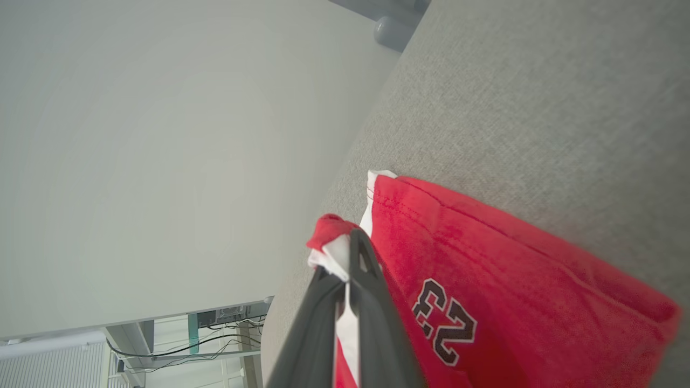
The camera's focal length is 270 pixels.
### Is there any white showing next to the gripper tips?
Yes, some white fabric.

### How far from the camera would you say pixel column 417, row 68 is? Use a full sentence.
From the viewpoint of this photo, pixel column 417, row 68 is 181 millimetres away.

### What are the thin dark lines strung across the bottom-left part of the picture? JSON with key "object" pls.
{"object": "cables"}

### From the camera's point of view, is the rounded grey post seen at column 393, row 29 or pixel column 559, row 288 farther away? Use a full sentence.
As for pixel column 559, row 288 and the rounded grey post seen at column 393, row 29, the farther away is the rounded grey post seen at column 393, row 29.

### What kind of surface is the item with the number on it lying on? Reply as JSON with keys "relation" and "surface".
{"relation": "on", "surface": "grey fabric-textured surface"}

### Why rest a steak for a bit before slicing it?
So it keeps more of its juices.

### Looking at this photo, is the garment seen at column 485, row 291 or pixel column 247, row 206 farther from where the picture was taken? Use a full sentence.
Checking the garment seen at column 485, row 291 against pixel column 247, row 206, the farther from the camera turns out to be pixel column 247, row 206.

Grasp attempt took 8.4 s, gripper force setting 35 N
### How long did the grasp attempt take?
The grasp attempt took 8.4 s.

